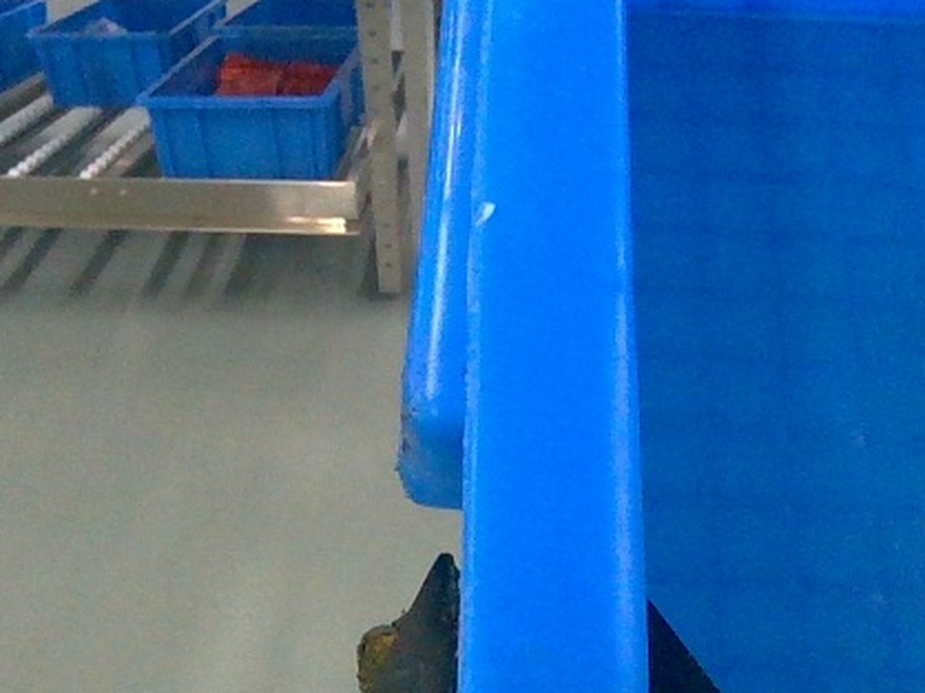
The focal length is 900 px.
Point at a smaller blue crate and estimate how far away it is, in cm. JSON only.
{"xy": [253, 138], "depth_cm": 154.1}
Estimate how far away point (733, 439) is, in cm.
24.6
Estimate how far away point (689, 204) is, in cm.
26.9
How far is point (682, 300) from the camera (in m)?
0.260
